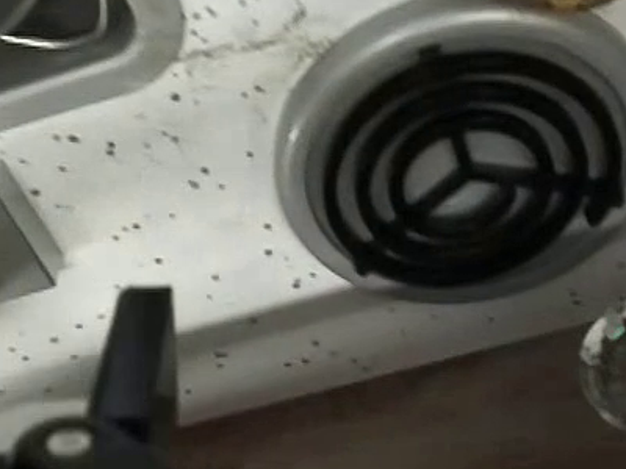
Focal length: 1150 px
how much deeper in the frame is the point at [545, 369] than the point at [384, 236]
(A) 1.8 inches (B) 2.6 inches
B
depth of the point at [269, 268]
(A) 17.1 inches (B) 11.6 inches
A
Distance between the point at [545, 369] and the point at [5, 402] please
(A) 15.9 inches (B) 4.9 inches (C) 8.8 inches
C
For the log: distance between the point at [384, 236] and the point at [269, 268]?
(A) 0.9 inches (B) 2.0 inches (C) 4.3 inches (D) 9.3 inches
B
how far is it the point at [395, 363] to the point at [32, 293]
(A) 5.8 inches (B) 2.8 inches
A
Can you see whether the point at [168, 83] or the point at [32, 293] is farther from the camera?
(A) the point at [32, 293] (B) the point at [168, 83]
A
